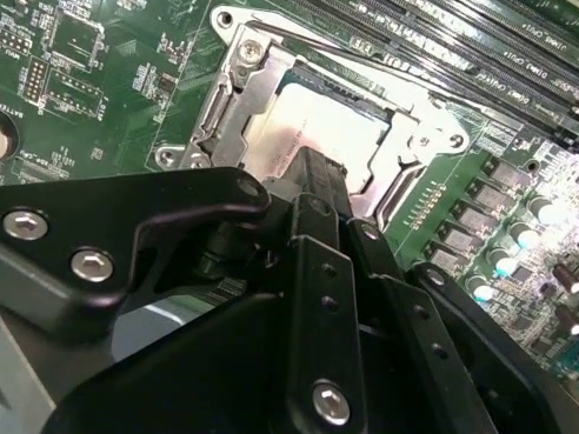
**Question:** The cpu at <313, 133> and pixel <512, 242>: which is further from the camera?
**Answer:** pixel <512, 242>

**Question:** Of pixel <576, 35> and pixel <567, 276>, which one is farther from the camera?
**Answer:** pixel <567, 276>

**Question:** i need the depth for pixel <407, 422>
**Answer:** 0.078 meters

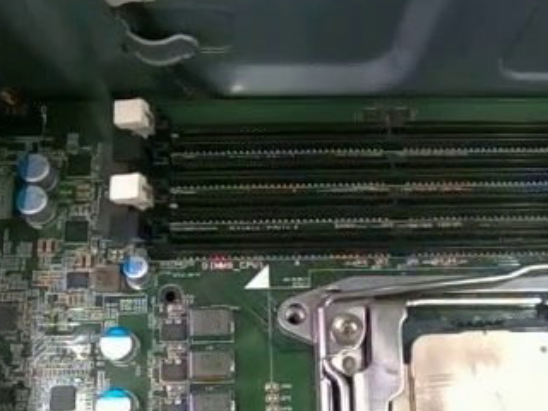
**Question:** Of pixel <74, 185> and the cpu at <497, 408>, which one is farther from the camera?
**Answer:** pixel <74, 185>

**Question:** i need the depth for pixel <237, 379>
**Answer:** 0.171 meters

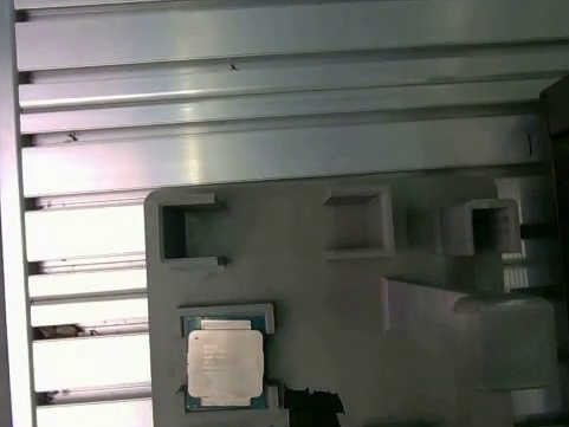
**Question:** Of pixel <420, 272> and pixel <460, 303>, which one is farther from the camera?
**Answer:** pixel <420, 272>

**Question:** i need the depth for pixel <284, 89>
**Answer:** 0.300 meters

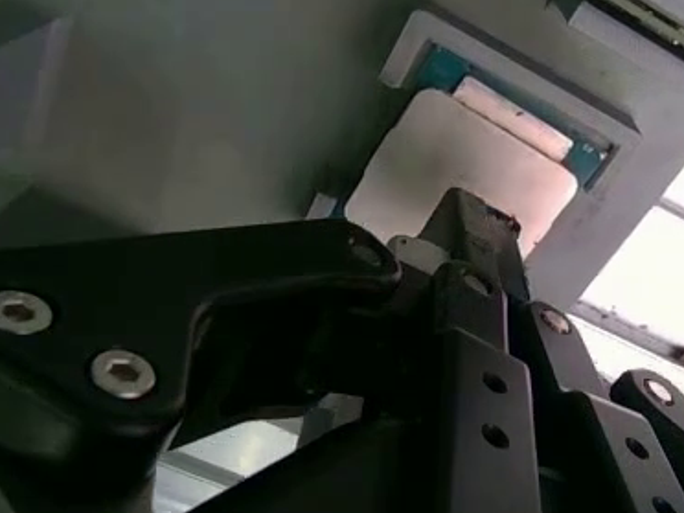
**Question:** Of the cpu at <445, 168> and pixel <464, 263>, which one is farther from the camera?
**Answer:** the cpu at <445, 168>

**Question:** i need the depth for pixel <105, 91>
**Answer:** 0.180 meters

